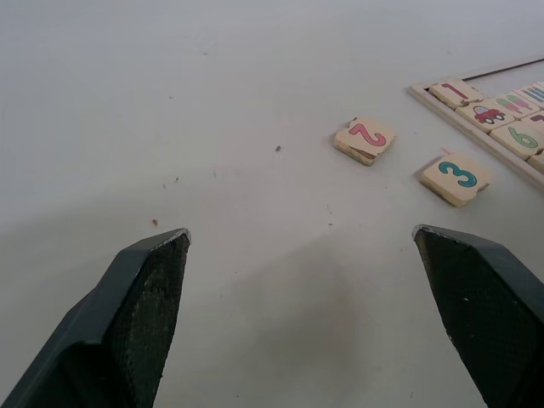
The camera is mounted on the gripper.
[request] Which of pixel (450, 272) and pixel (431, 169) is at the greater distance from the camera?
Options: pixel (431, 169) | pixel (450, 272)
[reply] pixel (431, 169)
[request] Camera-to-pixel (127, 257) range?
Options: 0.130 meters | 0.073 meters | 0.232 meters | 0.414 meters
[reply] 0.073 meters
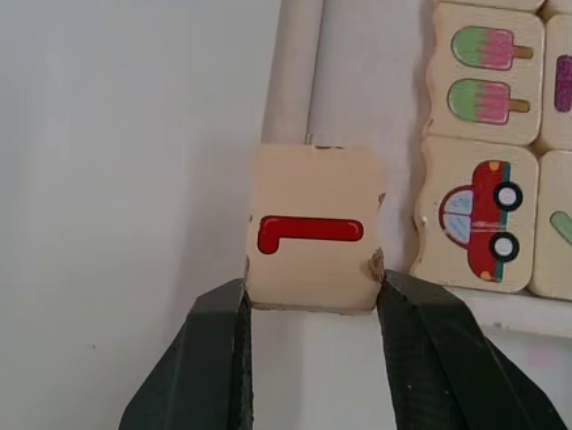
[request] Camera-to-pixel (62, 13) range?
Options: 0.135 meters | 0.063 meters | 0.092 meters
[reply] 0.135 meters
